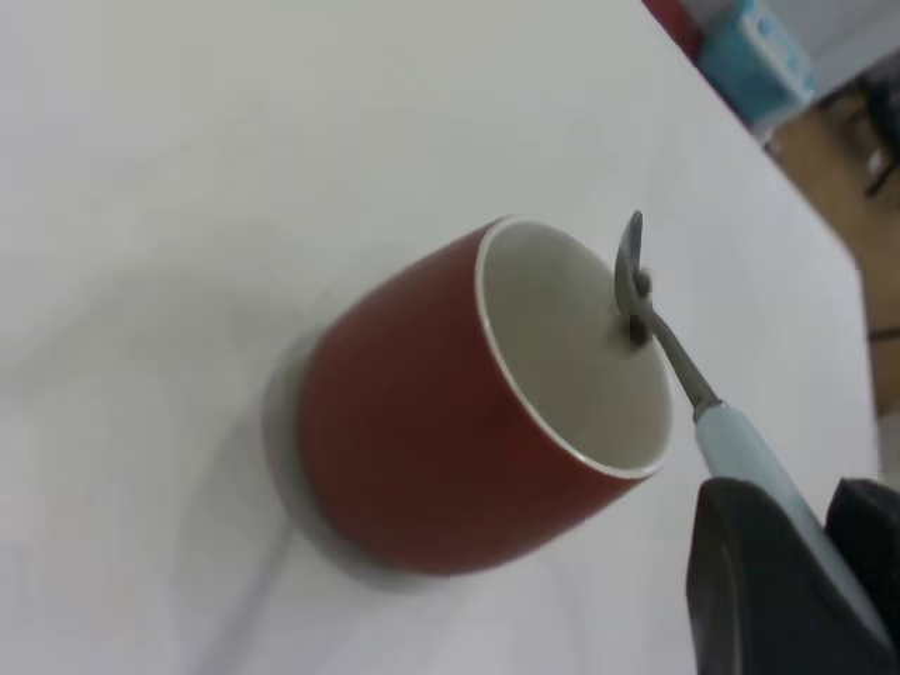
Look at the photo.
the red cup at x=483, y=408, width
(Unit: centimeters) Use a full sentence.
Measured across, the red cup at x=483, y=408 comes to 10.5 centimeters.
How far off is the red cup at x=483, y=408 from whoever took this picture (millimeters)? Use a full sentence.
Looking through the camera, the red cup at x=483, y=408 is about 208 millimeters away.
